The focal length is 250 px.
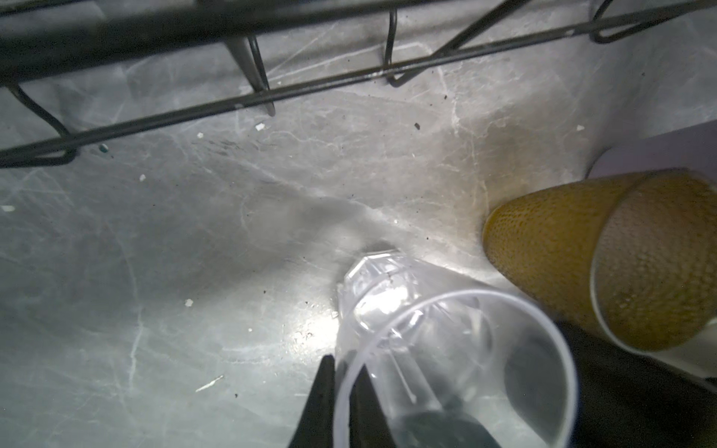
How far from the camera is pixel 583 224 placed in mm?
103

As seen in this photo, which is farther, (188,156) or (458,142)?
(458,142)

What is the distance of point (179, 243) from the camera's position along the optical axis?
14.9cm

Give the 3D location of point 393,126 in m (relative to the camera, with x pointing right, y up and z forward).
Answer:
(0.031, 0.060, 0.159)

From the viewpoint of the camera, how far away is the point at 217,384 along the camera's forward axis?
0.528 feet

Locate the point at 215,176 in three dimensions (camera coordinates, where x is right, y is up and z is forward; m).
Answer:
(-0.076, 0.028, 0.148)

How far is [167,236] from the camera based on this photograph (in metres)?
0.15

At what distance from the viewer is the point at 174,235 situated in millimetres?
148

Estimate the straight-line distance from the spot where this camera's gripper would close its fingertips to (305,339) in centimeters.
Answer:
7.8

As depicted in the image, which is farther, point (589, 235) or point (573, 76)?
point (573, 76)

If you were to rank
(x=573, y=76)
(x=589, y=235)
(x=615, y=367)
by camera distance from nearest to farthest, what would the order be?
(x=589, y=235) → (x=615, y=367) → (x=573, y=76)

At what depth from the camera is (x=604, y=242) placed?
9.6cm

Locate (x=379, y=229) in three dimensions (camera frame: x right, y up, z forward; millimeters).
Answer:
(23, -1, 165)

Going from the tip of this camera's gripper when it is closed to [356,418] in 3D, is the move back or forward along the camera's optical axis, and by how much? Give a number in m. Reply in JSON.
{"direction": "back", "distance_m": 0.030}

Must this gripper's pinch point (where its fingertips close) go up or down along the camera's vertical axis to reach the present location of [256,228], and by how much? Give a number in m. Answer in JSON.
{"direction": "up", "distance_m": 0.050}

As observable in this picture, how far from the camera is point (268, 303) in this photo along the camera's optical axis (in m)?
0.16

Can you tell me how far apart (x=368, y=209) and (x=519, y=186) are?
11.0 centimetres

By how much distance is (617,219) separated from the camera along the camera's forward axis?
0.10m

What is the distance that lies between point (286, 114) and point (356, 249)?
0.09 m

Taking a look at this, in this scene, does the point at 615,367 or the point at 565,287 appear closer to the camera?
the point at 565,287

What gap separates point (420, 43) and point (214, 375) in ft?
0.77

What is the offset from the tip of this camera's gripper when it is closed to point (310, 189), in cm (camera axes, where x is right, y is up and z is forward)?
(-2.0, 7.3, 6.2)

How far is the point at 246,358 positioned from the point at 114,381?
7.8 cm

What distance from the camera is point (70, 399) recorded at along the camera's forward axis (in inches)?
5.90

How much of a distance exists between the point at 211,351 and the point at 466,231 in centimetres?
18.4

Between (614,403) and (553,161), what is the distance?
0.14m

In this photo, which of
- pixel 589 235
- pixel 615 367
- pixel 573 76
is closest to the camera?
pixel 589 235
